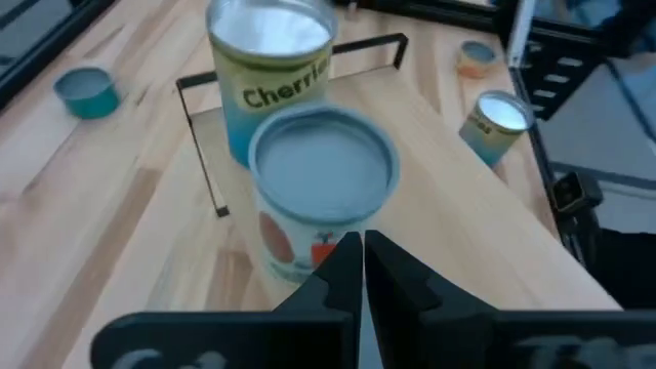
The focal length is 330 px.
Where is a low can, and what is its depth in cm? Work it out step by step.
Position in the image: (322, 154)
Edge pixels: (259, 221), (374, 125)
Size in the image = √((374 - 259)² + (221 - 125)²) = 150 px
Physical size ≈ 6.9 cm
Distance = focal length · physical size / size in the image = 330 · 6.9 / 150 = 15.2 cm
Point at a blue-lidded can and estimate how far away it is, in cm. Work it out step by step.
Position in the image: (272, 35)
Edge pixels: (219, 83), (326, 83)
Size in the image = 326 - 219 = 107 px
Physical size ≈ 5.9 cm
Distance = focal length · physical size / size in the image = 330 · 5.9 / 107 = 18.2 cm
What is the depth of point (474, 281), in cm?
21.0
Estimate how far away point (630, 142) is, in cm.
188.9
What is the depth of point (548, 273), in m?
0.220
